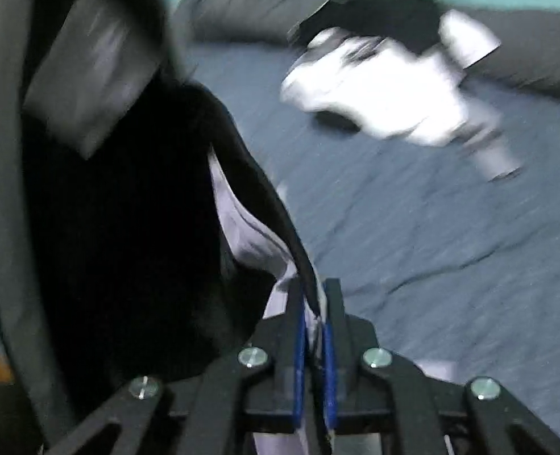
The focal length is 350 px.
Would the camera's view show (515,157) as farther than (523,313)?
Yes

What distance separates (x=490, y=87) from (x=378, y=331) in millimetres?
781

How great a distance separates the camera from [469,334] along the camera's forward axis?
1.223ft

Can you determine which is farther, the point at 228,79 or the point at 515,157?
the point at 228,79

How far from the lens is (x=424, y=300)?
417mm

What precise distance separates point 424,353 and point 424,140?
447 mm

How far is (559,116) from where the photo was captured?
65.2 centimetres

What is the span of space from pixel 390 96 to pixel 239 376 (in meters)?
0.79

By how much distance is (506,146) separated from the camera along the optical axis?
60.1 cm

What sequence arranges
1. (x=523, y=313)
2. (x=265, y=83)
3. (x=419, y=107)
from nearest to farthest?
(x=523, y=313)
(x=419, y=107)
(x=265, y=83)

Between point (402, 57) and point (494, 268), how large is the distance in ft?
1.86

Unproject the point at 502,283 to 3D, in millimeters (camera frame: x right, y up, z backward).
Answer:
(304, -84, -406)

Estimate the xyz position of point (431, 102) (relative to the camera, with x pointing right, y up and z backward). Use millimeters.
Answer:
(347, 285, -708)

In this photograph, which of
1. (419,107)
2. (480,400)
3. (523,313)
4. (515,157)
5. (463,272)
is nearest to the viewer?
(480,400)

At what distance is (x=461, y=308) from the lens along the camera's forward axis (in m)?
0.40

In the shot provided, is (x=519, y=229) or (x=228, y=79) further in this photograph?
(x=228, y=79)

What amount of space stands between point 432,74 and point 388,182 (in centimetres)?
38.6

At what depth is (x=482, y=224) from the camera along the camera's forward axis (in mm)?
482

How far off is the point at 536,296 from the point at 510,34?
0.76 meters

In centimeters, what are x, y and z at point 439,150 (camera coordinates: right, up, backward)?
(31.1, 14.9, -61.9)

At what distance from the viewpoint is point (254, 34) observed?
1.05 metres

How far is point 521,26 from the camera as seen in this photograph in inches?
26.91

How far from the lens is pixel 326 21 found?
855mm
